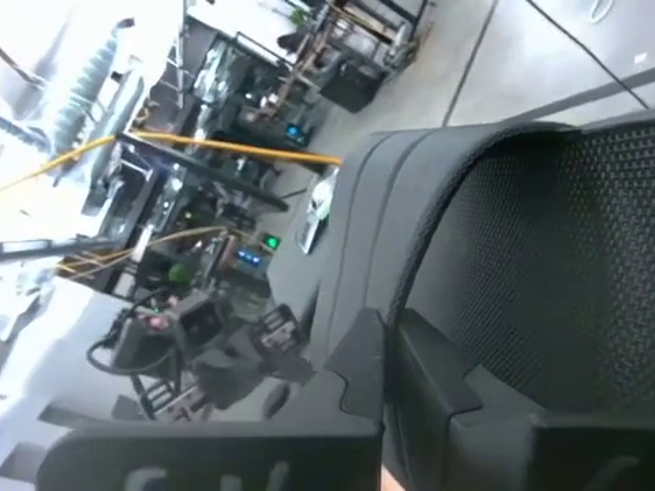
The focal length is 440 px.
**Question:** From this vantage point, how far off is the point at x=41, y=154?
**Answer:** Approximately 4234 mm.

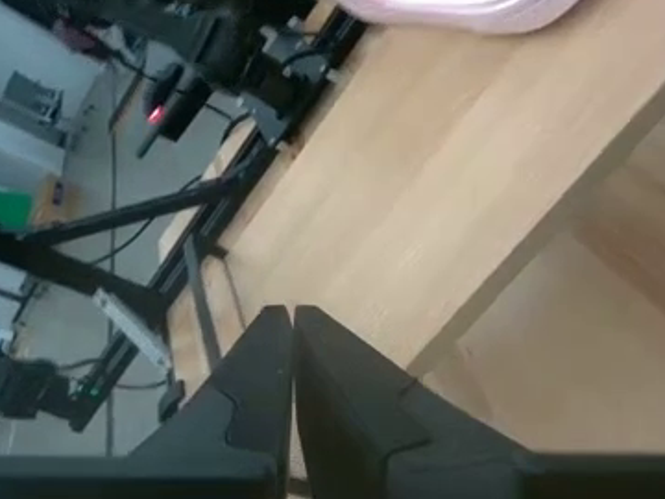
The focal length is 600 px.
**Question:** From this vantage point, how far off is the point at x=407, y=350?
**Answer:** Approximately 272 mm.

